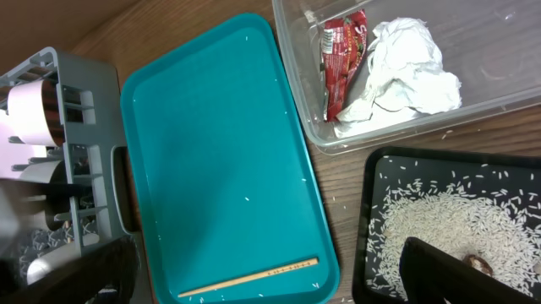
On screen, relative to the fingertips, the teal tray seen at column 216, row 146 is higher.
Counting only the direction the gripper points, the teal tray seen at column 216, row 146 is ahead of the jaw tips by 31 centimeters.
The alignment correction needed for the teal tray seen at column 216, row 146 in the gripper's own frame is 8 centimeters to the left and 10 centimeters down.
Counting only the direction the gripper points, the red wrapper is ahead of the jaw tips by 29 centimeters.
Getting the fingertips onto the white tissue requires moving 15 centimeters to the right, 2 centimeters up and 23 centimeters forward.
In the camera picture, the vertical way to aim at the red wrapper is up.
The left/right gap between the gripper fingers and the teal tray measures 8 centimeters to the left.
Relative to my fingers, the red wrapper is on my right.
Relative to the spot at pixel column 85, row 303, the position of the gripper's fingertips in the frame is higher.
